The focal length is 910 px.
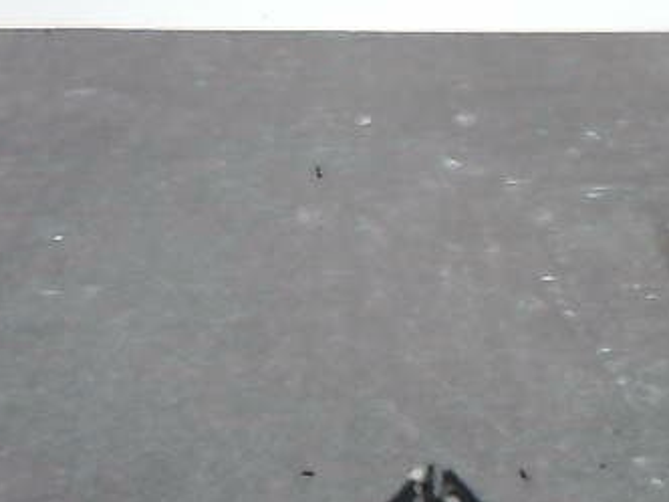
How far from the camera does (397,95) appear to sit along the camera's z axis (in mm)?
608

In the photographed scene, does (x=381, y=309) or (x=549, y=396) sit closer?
(x=549, y=396)

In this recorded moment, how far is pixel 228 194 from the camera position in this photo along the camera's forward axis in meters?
0.485

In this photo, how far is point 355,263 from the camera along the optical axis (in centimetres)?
42.1

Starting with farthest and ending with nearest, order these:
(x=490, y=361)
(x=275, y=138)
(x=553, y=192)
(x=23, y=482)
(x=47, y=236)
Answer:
(x=275, y=138) → (x=553, y=192) → (x=47, y=236) → (x=490, y=361) → (x=23, y=482)

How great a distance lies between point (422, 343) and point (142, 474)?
120 millimetres

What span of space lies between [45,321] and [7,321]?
0.015 metres

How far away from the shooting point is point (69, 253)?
0.435 metres

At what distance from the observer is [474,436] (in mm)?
314

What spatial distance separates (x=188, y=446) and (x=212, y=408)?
0.021m

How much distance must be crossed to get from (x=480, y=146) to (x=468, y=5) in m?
0.223

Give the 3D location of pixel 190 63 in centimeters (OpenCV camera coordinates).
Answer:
(-9.9, -13.0, 66.9)

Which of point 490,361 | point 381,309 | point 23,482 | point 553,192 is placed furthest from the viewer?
point 553,192

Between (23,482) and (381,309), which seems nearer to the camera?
(23,482)

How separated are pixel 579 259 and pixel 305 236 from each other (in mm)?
131

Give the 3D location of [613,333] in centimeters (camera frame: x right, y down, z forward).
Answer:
(11.5, 3.4, 36.7)

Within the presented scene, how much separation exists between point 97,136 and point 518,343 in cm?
30.4

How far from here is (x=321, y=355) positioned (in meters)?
0.359

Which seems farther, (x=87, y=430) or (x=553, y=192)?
(x=553, y=192)

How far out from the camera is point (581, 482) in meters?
0.291

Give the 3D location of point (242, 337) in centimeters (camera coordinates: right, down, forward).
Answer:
(-3.7, 3.5, 37.1)

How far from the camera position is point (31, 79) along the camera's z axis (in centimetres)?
64.2

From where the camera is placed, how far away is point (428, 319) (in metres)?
0.379
